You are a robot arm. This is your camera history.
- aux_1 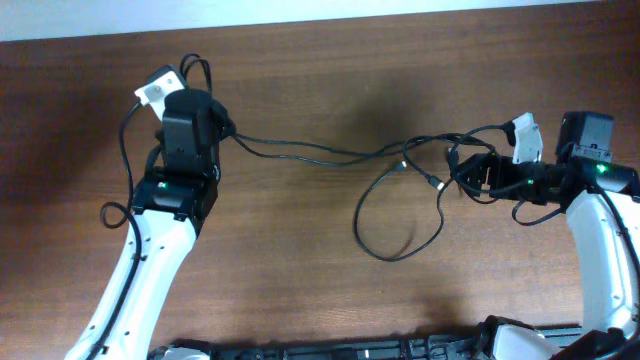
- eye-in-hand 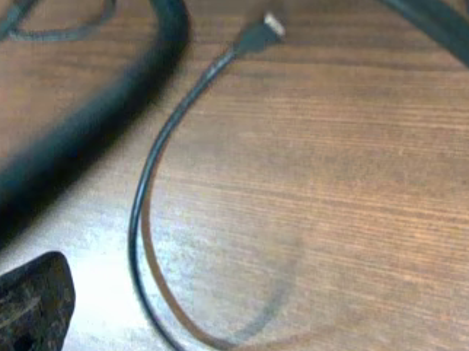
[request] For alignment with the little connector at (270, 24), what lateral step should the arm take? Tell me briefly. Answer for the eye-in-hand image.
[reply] Close to 0.022 m to the left.
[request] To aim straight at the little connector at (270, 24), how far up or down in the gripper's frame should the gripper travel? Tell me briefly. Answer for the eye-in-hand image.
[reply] 0.005 m up in the tool frame.
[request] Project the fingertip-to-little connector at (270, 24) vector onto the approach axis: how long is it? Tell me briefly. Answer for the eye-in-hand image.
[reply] 0.200 m more.
